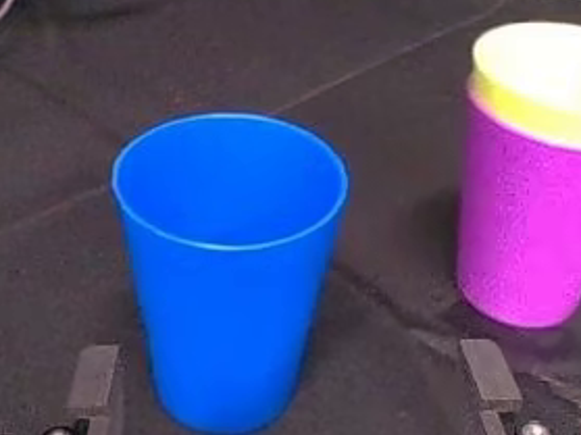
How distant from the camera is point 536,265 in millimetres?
278

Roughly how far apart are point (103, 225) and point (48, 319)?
0.055m

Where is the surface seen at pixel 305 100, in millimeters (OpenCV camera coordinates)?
(7, -61, 421)

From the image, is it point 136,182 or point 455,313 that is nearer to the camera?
point 136,182

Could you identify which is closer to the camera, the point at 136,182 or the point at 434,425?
the point at 136,182

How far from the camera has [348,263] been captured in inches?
12.67

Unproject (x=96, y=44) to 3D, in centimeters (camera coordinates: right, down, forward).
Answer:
(-11.1, -9.9, 45.7)

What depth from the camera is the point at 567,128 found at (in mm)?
241

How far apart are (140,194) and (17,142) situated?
164 millimetres

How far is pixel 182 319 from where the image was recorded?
0.713 feet

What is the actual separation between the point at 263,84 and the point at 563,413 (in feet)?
0.758

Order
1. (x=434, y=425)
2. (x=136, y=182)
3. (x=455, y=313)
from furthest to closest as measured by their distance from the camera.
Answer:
(x=455, y=313) → (x=434, y=425) → (x=136, y=182)

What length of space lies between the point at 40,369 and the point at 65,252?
0.190 feet

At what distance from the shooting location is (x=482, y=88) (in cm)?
25.9

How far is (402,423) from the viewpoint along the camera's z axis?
26.4cm

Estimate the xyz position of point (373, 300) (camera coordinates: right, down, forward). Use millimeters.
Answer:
(30, 29, 307)

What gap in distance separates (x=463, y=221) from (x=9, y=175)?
7.56 inches

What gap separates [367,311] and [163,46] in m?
0.228

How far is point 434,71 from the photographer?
1.495ft

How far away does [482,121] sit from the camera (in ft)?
0.861

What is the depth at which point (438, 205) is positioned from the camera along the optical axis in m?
0.356

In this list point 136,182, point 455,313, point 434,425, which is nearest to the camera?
point 136,182
